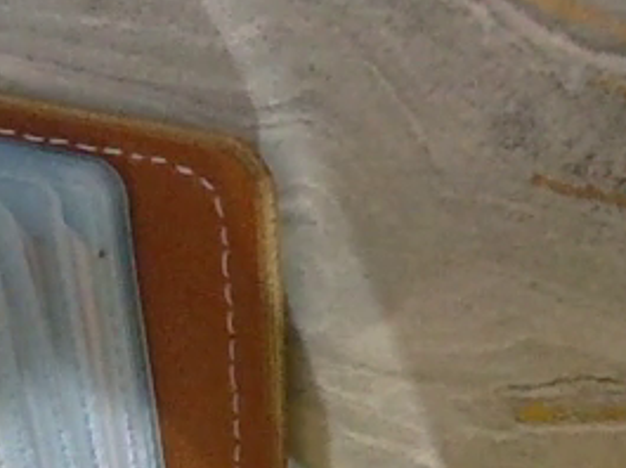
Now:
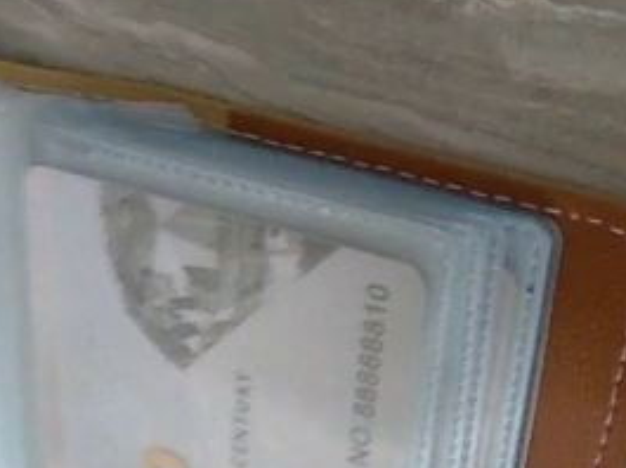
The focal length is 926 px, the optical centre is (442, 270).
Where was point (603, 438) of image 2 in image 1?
[235, 429]
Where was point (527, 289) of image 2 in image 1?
[99, 252]
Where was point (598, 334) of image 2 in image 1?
[207, 304]
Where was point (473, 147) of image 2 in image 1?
[42, 82]
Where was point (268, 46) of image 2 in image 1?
out of view
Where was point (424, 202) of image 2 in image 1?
out of view
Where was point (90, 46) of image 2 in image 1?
out of view
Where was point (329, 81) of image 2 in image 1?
out of view
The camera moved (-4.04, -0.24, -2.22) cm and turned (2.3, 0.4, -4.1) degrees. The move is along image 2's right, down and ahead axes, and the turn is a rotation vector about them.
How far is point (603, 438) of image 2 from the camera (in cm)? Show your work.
In image 1: (235, 429)
Lens distortion: small
Corrected for the turn = (235, 429) rotated by (-2.3, -0.4, 4.1) degrees = (214, 452)
Disparity in x = 214 - 603 = -389 px
Pixels from centre = 214 - 442 = -228 px
Depth = (focal length · move right - pixels from centre · move ahead) / disparity = (926 · (-4.04) - (-228) · (-2.22)) / (-389) = (-3741.04 - 506.16) / (-389) = -4247.2 / (-389) = 10.9 cm
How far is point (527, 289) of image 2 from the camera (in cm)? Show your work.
In image 1: (99, 252)
Lens distortion: small
Corrected for the turn = (99, 252) rotated by (-2.3, -0.4, 4.1) degrees = (93, 264)
Disparity in x = 93 - 527 = -434 px
Pixels from centre = 93 - 442 = -349 px
Depth = (focal length · move right - pixels from centre · move ahead) / disparity = (926 · (-4.04) - (-349) · (-2.22)) / (-434) = (-3741.04 - 774.78) / (-434) = -4515.82 / (-434) = 10.4 cm
